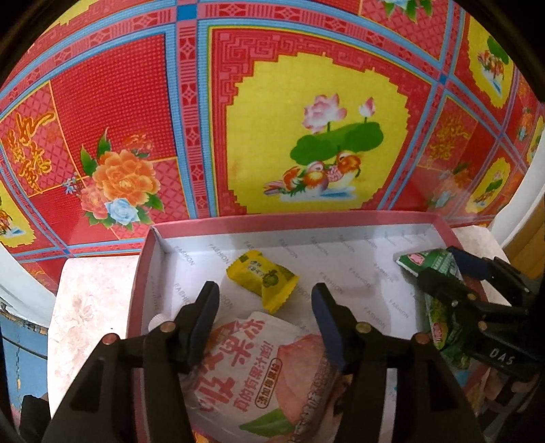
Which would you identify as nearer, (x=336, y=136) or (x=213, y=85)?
(x=213, y=85)

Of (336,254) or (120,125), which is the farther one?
(336,254)

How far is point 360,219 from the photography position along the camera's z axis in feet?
0.524

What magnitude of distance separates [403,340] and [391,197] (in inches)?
4.89

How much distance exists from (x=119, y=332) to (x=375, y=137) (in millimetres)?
211

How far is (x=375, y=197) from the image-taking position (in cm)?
14.7

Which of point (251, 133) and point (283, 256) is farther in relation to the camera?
point (283, 256)

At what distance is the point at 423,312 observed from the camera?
0.427 feet

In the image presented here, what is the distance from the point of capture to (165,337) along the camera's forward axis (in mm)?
65

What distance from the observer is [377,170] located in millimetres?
126

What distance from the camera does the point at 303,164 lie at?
0.115 meters

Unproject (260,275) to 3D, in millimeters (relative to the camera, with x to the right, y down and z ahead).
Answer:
(-2, 27, 128)

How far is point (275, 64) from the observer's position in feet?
0.226

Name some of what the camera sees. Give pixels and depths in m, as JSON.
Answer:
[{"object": "pale marbled counter", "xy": [92, 300], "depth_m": 0.115}, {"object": "shallow pink-rimmed cardboard tray", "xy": [238, 227], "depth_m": 0.144}, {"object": "small yellow wrapped candy", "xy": [261, 278], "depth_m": 0.127}]

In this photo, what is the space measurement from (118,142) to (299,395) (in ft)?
0.473

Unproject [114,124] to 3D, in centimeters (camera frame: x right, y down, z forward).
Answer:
(-7.2, -5.2, 7.2)

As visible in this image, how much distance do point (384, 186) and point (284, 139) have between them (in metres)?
0.091

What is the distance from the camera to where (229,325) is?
9.2 centimetres
